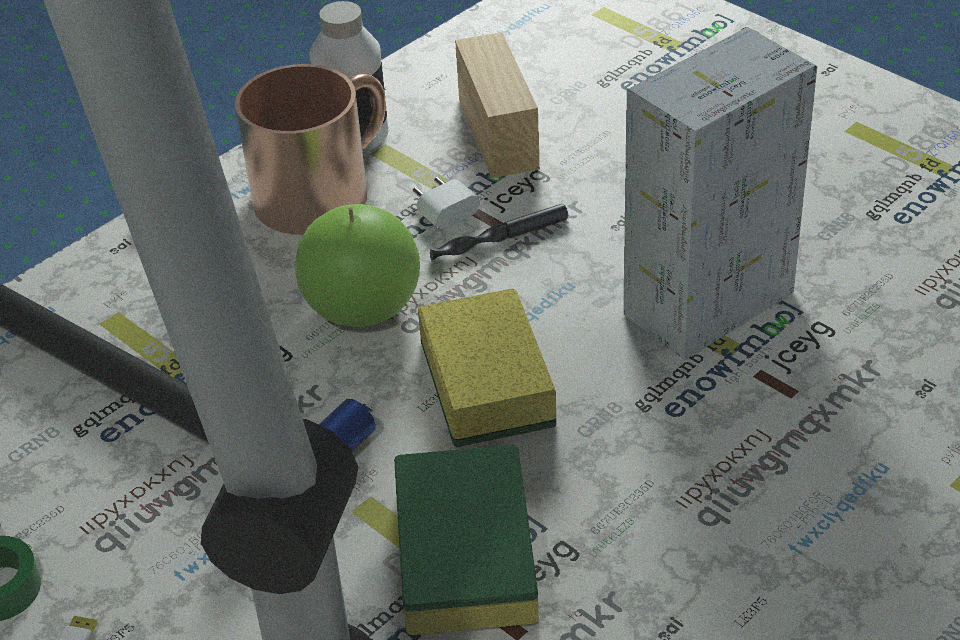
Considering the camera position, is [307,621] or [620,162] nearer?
[307,621]

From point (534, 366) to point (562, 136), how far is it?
28.5cm

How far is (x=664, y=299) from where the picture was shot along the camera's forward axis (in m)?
1.08

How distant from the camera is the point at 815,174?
122.8 centimetres

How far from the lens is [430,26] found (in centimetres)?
308.0

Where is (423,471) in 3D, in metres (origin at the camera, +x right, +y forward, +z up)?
(-0.033, 0.992, -0.089)

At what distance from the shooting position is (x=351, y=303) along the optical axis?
108.5cm

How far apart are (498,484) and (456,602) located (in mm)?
88

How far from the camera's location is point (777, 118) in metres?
1.01

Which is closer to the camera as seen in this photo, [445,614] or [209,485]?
[445,614]

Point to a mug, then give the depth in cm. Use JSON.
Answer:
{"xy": [310, 157], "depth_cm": 116.0}

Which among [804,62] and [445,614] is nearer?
[445,614]

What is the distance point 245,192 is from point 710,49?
38.6cm

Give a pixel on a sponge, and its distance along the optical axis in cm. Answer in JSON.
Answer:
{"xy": [464, 540], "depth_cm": 95.2}

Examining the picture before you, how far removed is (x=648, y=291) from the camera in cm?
108.7

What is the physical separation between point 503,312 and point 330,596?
1.021ft

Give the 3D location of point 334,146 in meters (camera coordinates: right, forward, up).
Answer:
(-0.100, 1.164, 0.120)

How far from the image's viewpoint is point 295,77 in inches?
47.65

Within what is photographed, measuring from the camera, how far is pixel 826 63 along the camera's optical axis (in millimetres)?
1332
